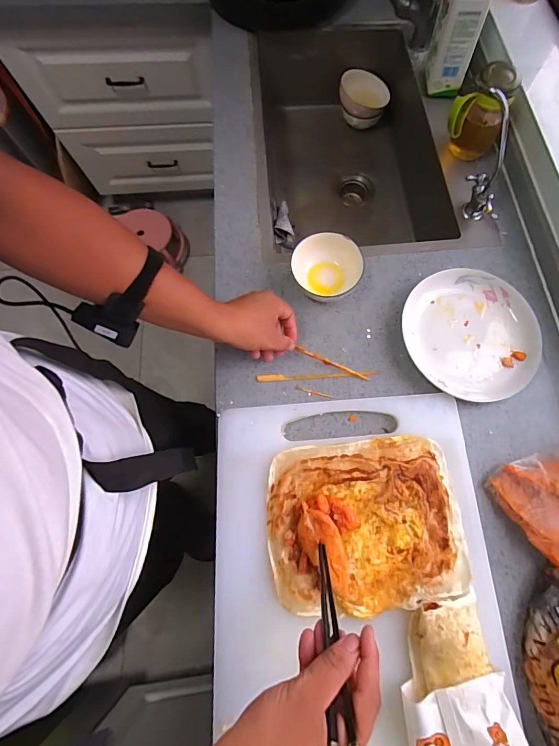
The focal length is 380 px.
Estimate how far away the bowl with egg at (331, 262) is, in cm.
63.7
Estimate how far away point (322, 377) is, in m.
0.602
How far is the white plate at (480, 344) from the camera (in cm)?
62.2
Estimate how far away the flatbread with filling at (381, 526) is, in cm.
50.8
